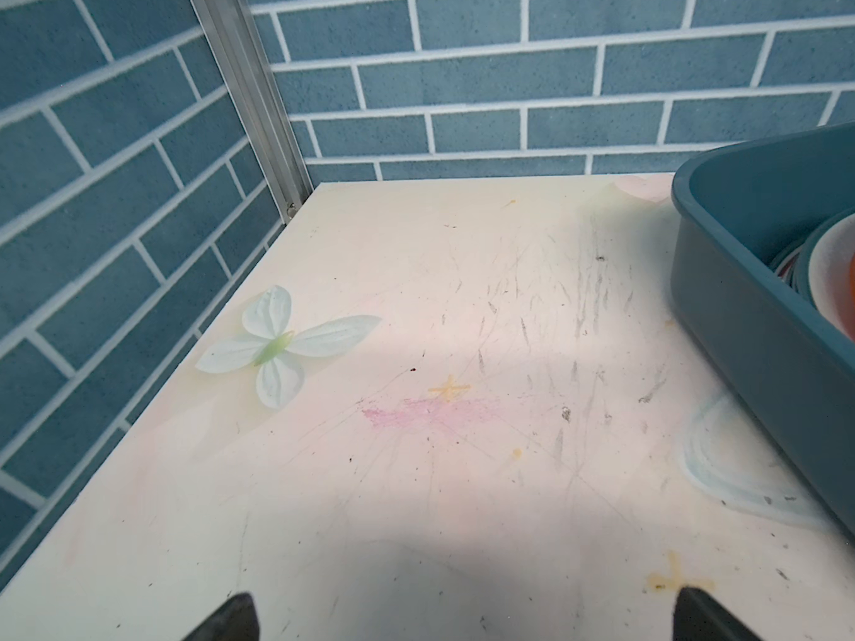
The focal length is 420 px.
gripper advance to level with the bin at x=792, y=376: 80 mm.
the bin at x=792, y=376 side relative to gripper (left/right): Right.
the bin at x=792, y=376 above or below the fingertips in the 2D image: Above.
